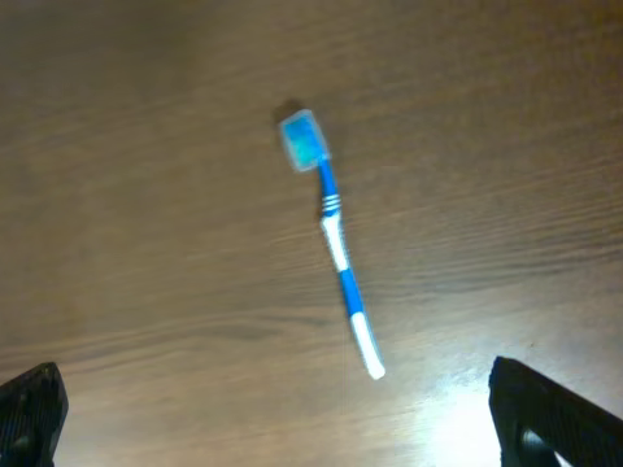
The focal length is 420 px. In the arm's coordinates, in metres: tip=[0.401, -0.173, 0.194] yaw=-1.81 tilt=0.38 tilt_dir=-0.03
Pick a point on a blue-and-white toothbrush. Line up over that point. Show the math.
Blue-and-white toothbrush: at (303, 140)
Going straight down, the gripper lands at: (292, 264)
Gap right in the image ≈ 0.007 m
Gap up in the image ≈ 0.084 m
Image right, in the arm's axes = (cos(yaw), sin(yaw)) = (cos(-1.81), sin(-1.81)) = (-0.237, -0.972)
Image up, in the arm's axes = (-sin(yaw), cos(yaw)) = (0.972, -0.237)
Move = gap right × image right + gap up × image up = 0.007 × (-0.237, -0.972) + 0.084 × (0.972, -0.237) = (0.080, -0.027) m
Goal = tip + move = (0.401, -0.173) + (0.080, -0.027) = (0.481, -0.200) m
Length of the move = √(0.080² + (-0.027)²) = 0.084 m
Lined up before the move (within 0.02 m)? 0.084 ≥ 0.02, so no
